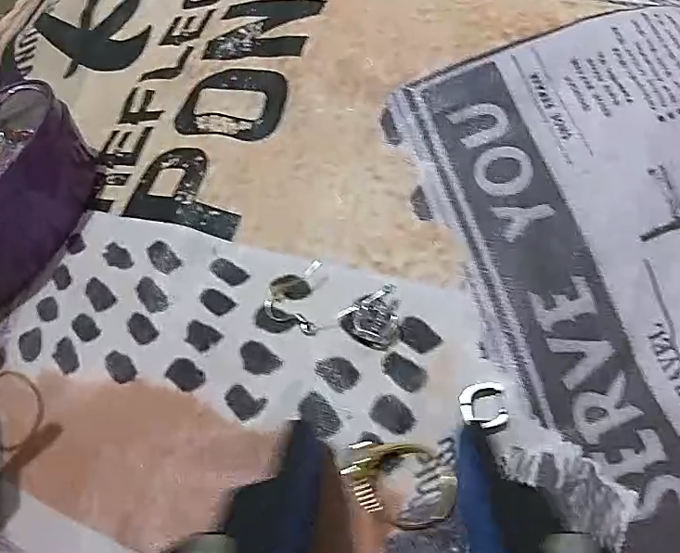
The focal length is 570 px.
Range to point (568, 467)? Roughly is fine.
around 4 inches
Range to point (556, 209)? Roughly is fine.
around 6 inches
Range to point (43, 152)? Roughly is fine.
around 6 inches
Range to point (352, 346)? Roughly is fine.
around 5 inches
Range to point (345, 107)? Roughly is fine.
around 7 inches
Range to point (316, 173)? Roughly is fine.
around 6 inches
